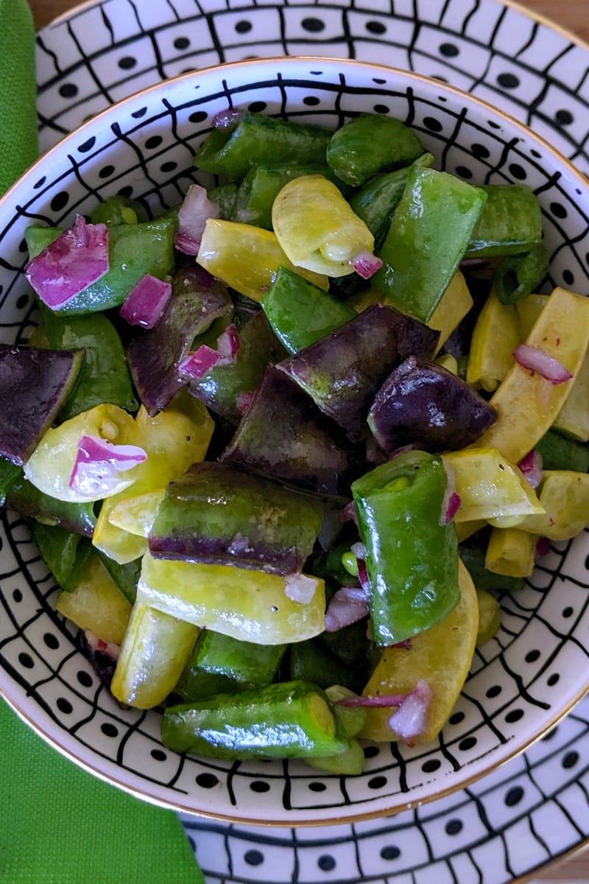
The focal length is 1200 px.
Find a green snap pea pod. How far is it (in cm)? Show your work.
Location: (408, 544)
Endpoints: (403, 454), (411, 635)
Size in the image = √((411 - 403)² + (635 - 454)²) = 181 px
Actual size ≈ 3.5 cm
Distance from the camera = focal length × actual size / size in the image = 1200 × 3.5 / 181 = 23.2 cm
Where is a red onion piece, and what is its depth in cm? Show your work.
Location: (70, 262)
Endpoints: (38, 295), (106, 226)
Size in the image = √((106 - 38)² + (295 - 226)²) = 97 px
Actual size ≈ 2.0 cm
Distance from the camera = focal length × actual size / size in the image = 1200 × 2.0 / 97 = 24.7 cm
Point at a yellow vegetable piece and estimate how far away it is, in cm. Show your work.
Location: (233, 600)
Endpoints: (140, 580), (323, 619)
Size in the image = √((323 - 140)² + (619 - 580)²) = 187 px
Actual size ≈ 3.8 cm
Distance from the camera = focal length × actual size / size in the image = 1200 × 3.8 / 187 = 24.4 cm
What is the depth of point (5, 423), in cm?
24.5
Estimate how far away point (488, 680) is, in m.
0.27
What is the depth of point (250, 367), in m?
0.25
